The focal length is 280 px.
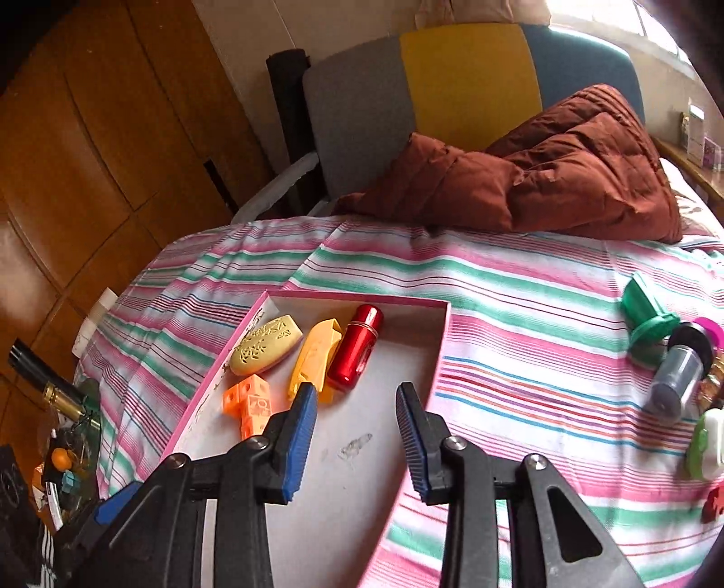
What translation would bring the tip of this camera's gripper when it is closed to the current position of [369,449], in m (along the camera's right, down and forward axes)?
(0.008, 0.052, 0.040)

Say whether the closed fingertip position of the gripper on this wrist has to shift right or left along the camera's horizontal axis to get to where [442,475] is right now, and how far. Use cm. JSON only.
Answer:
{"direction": "right", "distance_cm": 2.4}

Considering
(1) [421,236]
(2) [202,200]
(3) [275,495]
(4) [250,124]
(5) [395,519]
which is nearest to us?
(3) [275,495]

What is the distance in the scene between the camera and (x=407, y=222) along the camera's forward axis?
13.06 inches

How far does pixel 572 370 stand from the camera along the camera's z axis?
15.9 centimetres

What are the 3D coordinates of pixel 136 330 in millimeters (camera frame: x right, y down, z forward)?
(-426, 29, 418)

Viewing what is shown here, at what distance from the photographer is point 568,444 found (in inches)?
5.04

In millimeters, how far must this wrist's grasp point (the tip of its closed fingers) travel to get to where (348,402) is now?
75

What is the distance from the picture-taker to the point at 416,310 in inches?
8.30

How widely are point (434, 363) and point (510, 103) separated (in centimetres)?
76.4

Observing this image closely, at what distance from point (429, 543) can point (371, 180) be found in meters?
0.94

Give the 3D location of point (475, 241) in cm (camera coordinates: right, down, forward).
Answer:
(13.1, -8.2, 27.6)

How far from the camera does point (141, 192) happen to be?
0.72m

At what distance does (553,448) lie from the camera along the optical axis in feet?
0.43

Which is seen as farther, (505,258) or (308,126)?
(308,126)

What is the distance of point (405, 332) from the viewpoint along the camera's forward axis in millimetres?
221

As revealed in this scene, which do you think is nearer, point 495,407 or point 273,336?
point 495,407

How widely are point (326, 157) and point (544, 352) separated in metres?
0.93

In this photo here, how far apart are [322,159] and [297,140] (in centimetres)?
17.9

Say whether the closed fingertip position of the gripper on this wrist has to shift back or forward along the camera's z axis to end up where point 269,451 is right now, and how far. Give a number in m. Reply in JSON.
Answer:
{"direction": "back", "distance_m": 0.054}

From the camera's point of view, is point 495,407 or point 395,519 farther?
point 495,407

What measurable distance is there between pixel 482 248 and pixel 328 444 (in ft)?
0.78

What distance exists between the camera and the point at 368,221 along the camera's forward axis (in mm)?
369

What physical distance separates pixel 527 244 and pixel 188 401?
0.41 m

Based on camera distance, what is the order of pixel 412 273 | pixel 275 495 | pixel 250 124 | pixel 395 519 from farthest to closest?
pixel 250 124 → pixel 412 273 → pixel 395 519 → pixel 275 495

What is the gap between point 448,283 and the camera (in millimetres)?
240

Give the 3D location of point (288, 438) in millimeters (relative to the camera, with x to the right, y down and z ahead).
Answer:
(-21, 39, 81)
